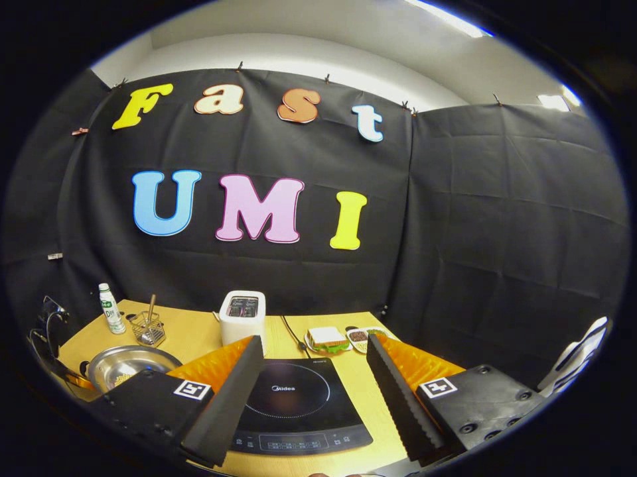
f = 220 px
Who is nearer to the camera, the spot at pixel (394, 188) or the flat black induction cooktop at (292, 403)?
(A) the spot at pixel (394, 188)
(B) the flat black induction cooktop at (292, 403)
B
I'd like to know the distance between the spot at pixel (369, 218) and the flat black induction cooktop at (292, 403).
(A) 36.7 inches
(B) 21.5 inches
A
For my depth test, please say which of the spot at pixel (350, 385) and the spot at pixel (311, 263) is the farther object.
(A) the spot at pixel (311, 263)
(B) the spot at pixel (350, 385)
A
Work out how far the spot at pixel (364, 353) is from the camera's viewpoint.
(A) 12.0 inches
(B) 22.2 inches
B
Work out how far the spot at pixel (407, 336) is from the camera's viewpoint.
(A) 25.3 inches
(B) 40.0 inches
B
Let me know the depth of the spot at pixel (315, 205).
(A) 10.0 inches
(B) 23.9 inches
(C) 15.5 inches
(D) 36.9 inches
D
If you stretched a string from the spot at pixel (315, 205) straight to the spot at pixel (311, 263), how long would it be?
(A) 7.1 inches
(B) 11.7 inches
B
